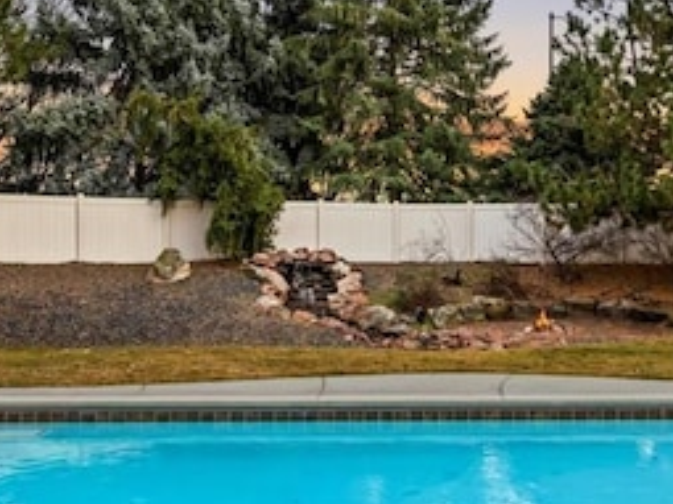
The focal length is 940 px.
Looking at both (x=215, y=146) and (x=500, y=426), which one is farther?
(x=215, y=146)

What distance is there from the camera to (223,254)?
61.5ft

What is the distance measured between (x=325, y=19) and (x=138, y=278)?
10480 millimetres

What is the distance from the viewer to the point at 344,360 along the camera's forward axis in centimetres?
1191

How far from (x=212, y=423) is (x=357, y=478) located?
71.4 inches

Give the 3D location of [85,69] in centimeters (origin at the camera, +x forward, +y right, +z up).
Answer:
(2545, -649, 475)

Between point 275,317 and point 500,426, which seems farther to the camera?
point 275,317

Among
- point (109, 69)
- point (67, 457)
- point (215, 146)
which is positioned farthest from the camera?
point (109, 69)

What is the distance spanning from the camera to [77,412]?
8.79 metres

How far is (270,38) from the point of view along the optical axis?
1054 inches

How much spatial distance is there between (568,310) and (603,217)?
201 cm

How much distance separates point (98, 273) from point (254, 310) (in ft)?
13.8

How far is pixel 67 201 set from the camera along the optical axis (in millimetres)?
19029

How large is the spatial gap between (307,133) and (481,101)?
5.44 m

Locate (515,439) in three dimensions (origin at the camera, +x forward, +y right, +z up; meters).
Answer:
(8.05, 1.58, -1.64)

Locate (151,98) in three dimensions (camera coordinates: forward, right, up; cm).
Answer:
(1952, -369, 309)

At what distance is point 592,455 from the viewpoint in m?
7.64

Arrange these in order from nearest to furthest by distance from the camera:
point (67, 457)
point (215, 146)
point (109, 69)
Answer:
point (67, 457)
point (215, 146)
point (109, 69)

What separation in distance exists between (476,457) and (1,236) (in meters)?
13.5

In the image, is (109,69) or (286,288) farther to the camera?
(109,69)

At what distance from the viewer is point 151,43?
2427cm

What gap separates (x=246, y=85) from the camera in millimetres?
26193

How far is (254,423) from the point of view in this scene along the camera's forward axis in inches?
335
